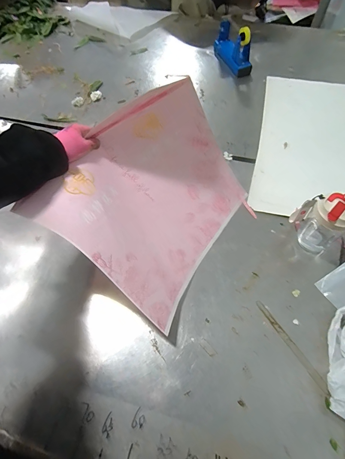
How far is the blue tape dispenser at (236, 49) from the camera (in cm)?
102.1
